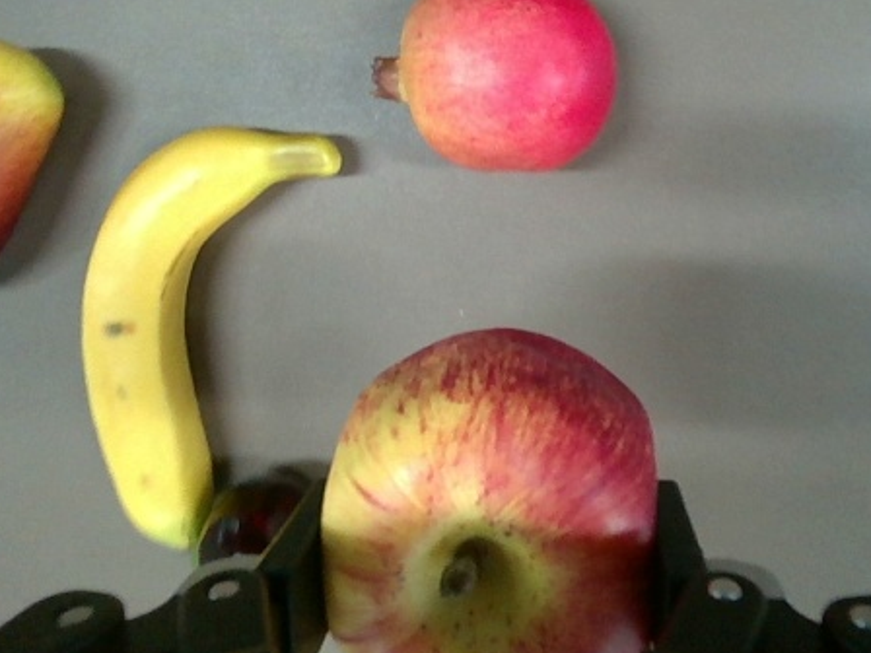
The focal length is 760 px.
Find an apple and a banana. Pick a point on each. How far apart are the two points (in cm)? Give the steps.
Apple: pixel (488, 515), depth ≈ 13.2 cm
Banana: pixel (150, 325), depth ≈ 30.1 cm
Offset across the image ≈ 14.9 cm
Depth offset = 30.1 − 13.2 = 16.9 cm
Distance = √(offset across the image² + depth offset²) = √(14.9² + 16.9²) = 22.5 cm
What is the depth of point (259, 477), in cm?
34.6
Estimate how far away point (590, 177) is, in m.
0.316
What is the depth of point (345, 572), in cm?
13.4
